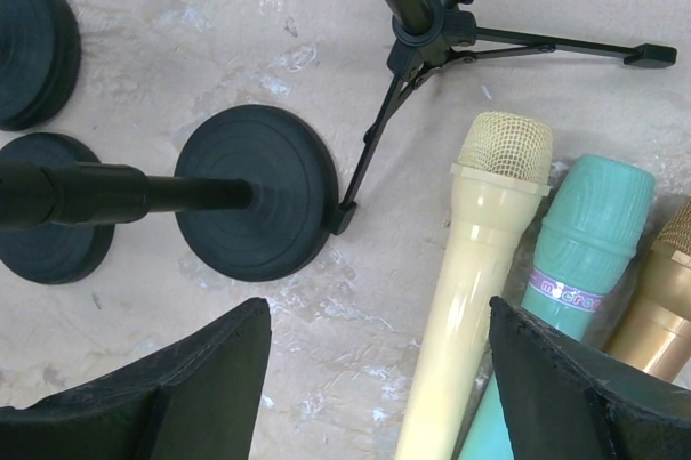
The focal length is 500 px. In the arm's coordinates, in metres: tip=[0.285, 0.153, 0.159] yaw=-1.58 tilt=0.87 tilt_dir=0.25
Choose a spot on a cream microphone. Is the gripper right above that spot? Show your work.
Cream microphone: at (501, 167)
Going straight down, the gripper lands at: (438, 303)
Error right in the image ≈ 0.032 m
Error up in the image ≈ 0.065 m
Image right, in the arm's axes = (cos(yaw), sin(yaw)) = (cos(-1.58), sin(-1.58)) = (-0.009, -1.000)
Image up, in the arm's axes = (-sin(yaw), cos(yaw)) = (1.000, -0.009)
Move = error right × image right + error up × image up = 0.032 × (-0.009, -1.000) + 0.065 × (1.000, -0.009) = (0.065, -0.033) m
New position = tip + move = (0.285, 0.153) + (0.065, -0.033) = (0.350, 0.120) m
Length of the move = √(0.065² + (-0.033)²) = 0.073 m
Lined up (within 0.02 m)? 0.073 ≥ 0.02, so no
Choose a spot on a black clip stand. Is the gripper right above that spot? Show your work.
Black clip stand: at (434, 27)
Going straight down, the gripper lands at: (438, 303)
Error right in the image ≈ 0.007 m
Error up in the image ≈ 0.120 m
Image right, in the arm's axes = (cos(yaw), sin(yaw)) = (cos(-1.58), sin(-1.58)) = (-0.009, -1.000)
Image up, in the arm's axes = (-sin(yaw), cos(yaw)) = (1.000, -0.009)
Move = error right × image right + error up × image up = 0.007 × (-0.009, -1.000) + 0.120 × (1.000, -0.009) = (0.120, -0.008) m
New position = tip + move = (0.285, 0.153) + (0.120, -0.008) = (0.405, 0.145) m
Length of the move = √(0.120² + (-0.008)²) = 0.120 m
Lined up (within 0.02 m)? 0.120 ≥ 0.02, so no
